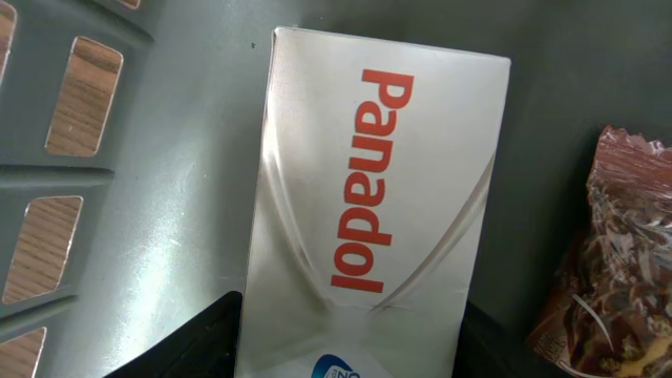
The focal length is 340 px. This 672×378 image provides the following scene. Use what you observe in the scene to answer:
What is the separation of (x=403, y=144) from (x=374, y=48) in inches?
0.78

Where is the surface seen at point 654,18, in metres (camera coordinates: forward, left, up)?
(0.088, -0.082, 0.045)

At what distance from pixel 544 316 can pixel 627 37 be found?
0.255 ft

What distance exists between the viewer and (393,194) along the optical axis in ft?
0.23

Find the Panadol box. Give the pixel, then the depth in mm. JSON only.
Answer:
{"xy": [374, 189], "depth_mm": 70}

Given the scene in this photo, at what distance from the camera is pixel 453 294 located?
2.85 inches

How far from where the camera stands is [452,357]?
0.243ft

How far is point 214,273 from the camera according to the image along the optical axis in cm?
10.2

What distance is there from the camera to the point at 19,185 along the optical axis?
68 millimetres

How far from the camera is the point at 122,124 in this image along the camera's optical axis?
0.09 m

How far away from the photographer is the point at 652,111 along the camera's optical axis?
0.09 metres

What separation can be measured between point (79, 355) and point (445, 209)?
0.370 feet

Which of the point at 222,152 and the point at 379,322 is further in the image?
the point at 222,152

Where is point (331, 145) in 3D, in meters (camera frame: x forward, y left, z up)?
(0.070, 0.002, 0.009)

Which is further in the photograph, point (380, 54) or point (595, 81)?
point (595, 81)

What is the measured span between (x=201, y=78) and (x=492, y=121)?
77 millimetres

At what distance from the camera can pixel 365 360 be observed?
73mm
